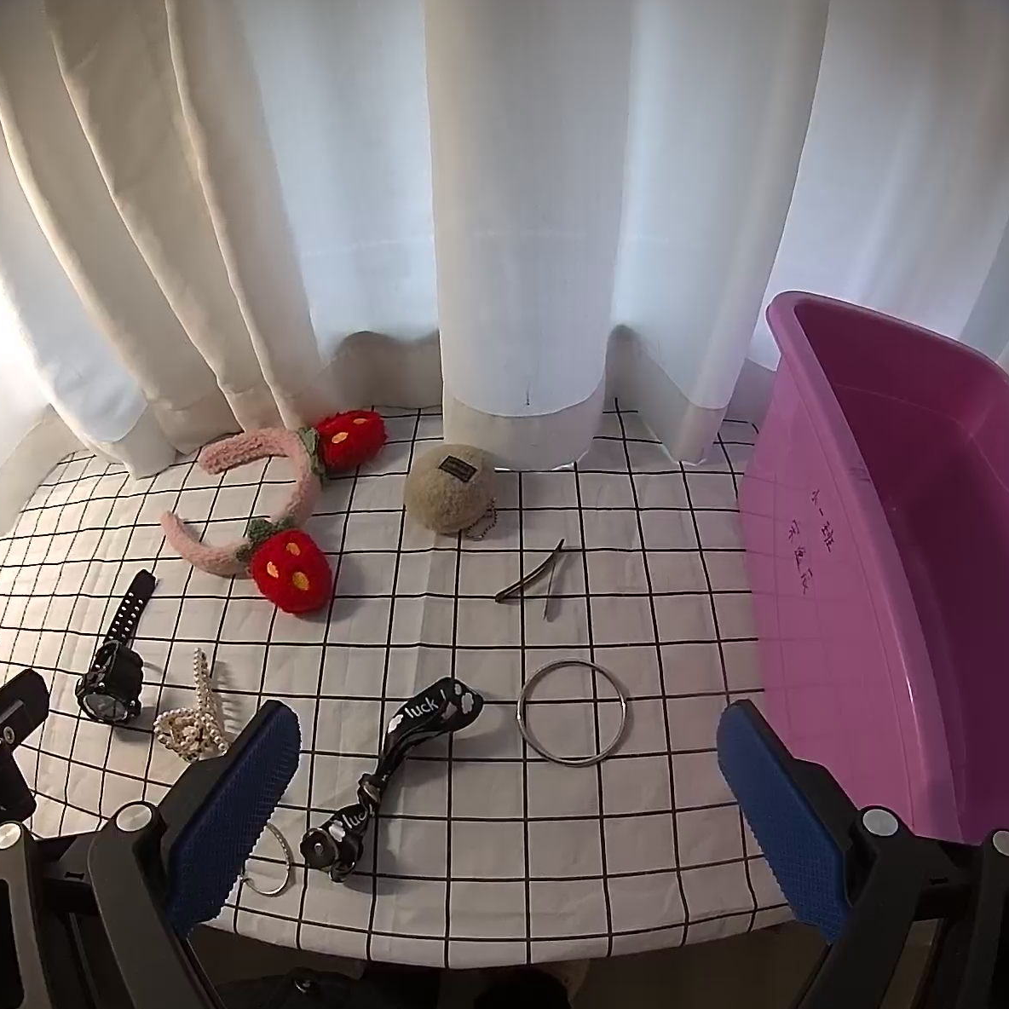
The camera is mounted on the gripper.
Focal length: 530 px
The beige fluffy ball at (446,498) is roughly 2.6 inches across.
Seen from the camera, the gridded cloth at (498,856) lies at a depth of 11.4 inches.
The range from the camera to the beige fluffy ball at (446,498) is 15.0 inches.
